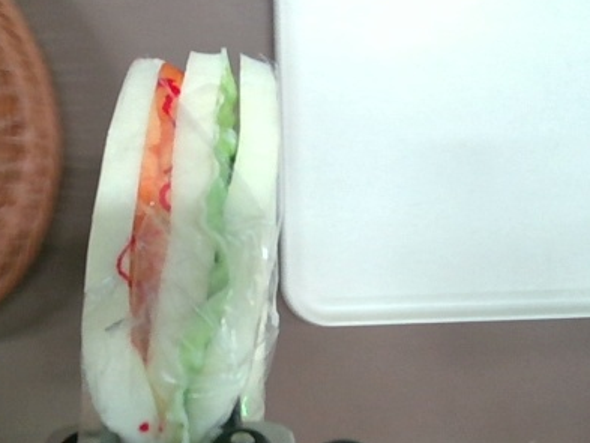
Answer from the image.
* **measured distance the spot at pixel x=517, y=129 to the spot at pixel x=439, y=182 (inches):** 2.5
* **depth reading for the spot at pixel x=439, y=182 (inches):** 16.3
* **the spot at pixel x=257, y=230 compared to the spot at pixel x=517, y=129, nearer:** spot at pixel x=257, y=230
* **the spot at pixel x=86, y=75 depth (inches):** 15.1
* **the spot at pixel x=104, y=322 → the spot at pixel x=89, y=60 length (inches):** 12.0
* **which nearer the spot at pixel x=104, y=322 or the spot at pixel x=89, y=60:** spot at pixel x=104, y=322
